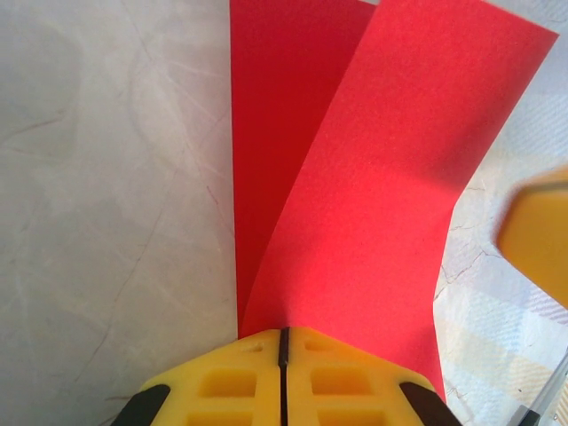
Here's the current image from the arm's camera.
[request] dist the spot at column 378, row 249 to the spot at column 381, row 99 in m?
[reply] Roughly 0.045 metres in a straight line.
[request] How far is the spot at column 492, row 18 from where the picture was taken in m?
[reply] 0.117 metres from the camera.
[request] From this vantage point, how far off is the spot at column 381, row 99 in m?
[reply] 0.093 metres from the camera.
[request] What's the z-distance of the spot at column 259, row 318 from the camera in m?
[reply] Somewhere near 0.085 metres.
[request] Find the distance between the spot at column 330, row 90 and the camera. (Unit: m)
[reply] 0.081 metres.
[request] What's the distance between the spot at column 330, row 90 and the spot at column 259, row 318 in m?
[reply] About 0.057 metres.
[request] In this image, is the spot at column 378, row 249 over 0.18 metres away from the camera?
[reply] No.
